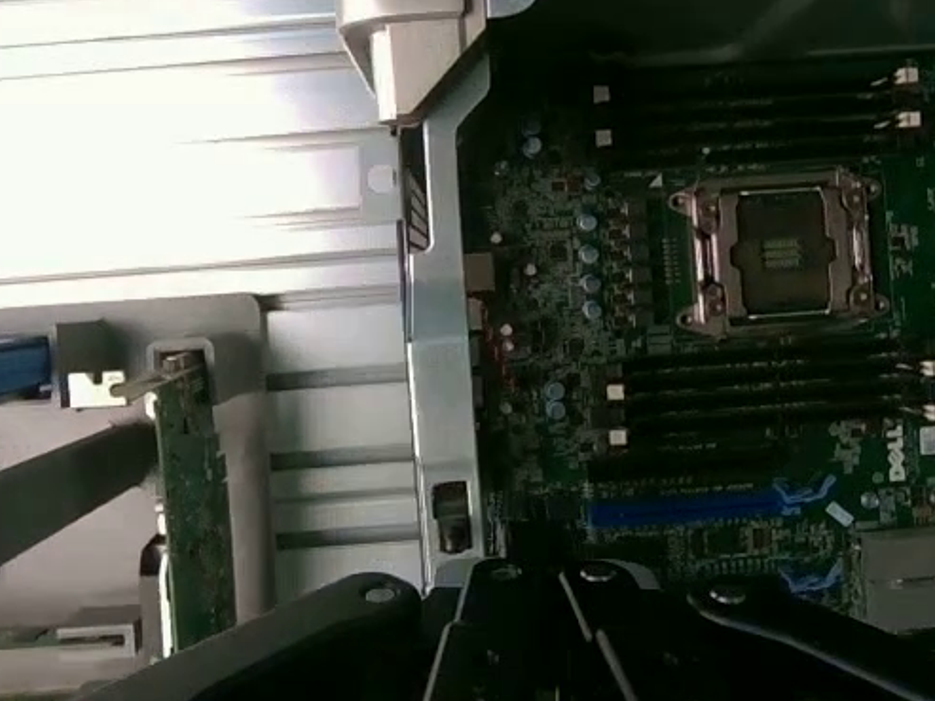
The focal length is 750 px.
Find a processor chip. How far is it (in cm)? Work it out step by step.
Pixel: (780, 245)
Edge pixels: (690, 259), (870, 246)
Apparent size = √((870 − 690)² + (259 − 246)²) = 180 px
Actual size ≈ 8.7 cm
Depth = focal length × actual size ÷ apparent size = 750 × 8.7 ÷ 180 = 36.2 cm
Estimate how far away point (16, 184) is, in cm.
37.1
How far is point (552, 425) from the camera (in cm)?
35.5
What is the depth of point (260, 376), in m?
0.369
